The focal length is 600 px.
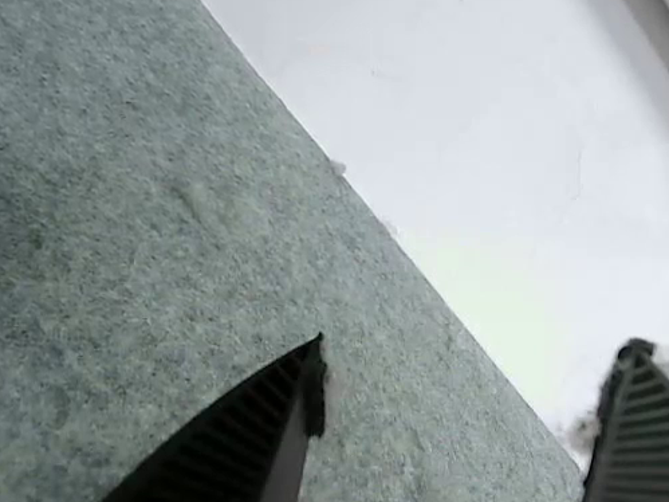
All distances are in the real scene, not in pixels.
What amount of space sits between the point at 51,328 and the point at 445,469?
0.244 meters

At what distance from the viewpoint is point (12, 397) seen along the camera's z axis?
0.628ft

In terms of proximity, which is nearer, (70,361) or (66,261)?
(70,361)

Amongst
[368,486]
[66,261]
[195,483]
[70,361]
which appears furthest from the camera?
[368,486]

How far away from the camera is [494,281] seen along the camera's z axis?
47.1cm

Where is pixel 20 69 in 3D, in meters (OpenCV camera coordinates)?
(-0.136, -0.079, 0.270)

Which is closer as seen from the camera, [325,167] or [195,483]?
[195,483]

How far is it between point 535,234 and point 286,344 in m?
0.231

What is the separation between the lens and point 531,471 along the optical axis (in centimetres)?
44.8

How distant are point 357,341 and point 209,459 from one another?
268 mm

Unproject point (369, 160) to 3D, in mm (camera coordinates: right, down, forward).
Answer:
(26, -68, 456)

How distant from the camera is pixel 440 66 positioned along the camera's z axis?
413 mm

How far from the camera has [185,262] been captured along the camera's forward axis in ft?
0.929

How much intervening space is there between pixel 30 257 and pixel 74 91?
0.327 ft

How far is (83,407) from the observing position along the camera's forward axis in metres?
0.207

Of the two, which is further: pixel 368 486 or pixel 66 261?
pixel 368 486

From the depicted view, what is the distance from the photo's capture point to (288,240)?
35.9cm

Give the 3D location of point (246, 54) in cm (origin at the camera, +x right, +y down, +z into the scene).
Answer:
(-6.4, -14.1, 44.3)

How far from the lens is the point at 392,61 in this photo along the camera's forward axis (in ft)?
1.379

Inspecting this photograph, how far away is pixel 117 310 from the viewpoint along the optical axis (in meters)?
0.239

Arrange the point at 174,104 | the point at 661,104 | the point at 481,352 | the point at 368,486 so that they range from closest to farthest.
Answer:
1. the point at 368,486
2. the point at 174,104
3. the point at 661,104
4. the point at 481,352

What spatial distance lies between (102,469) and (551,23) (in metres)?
0.355

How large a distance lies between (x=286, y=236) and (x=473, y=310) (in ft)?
0.655
